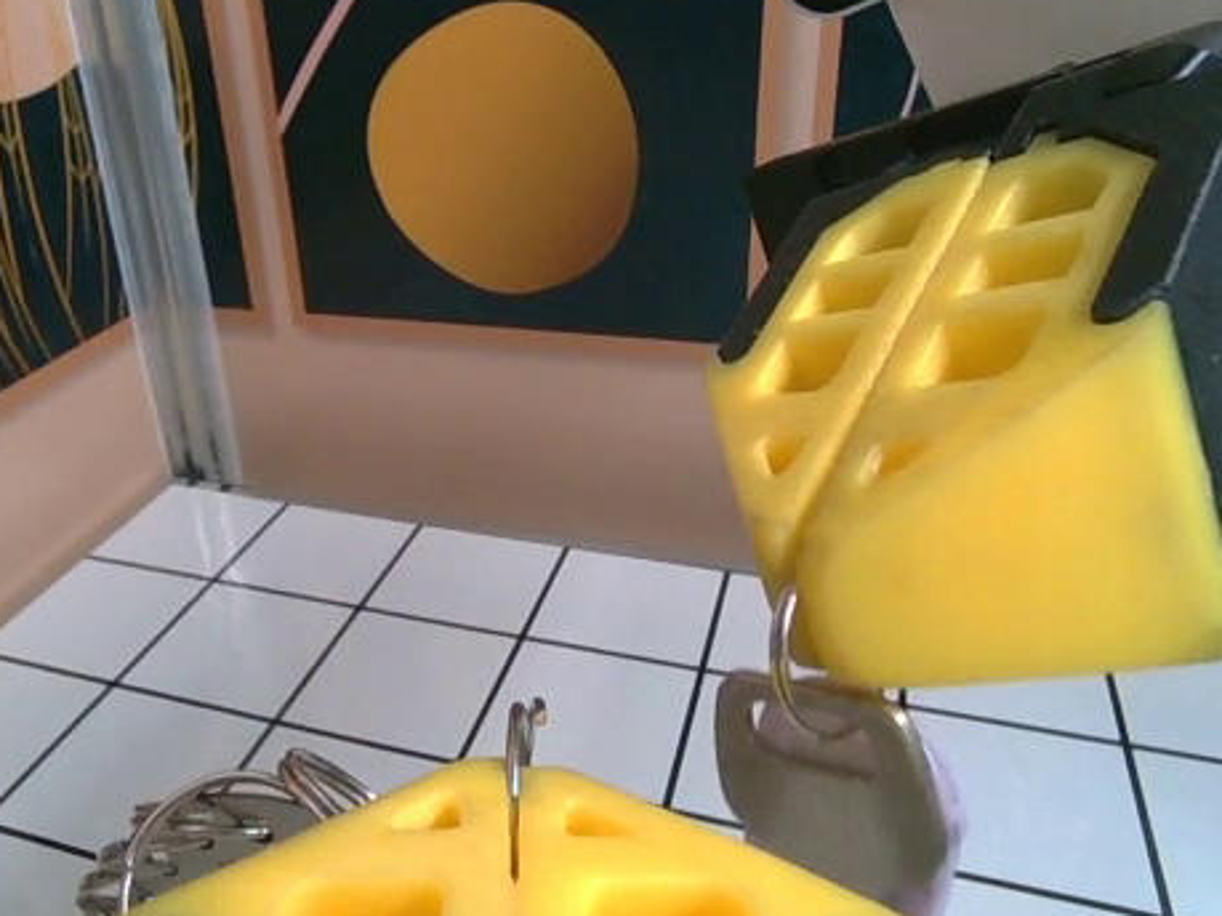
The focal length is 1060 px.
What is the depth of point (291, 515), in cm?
71.7
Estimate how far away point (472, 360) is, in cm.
72.6
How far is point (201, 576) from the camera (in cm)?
65.7
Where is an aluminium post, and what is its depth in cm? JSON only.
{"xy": [139, 139], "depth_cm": 70.9}
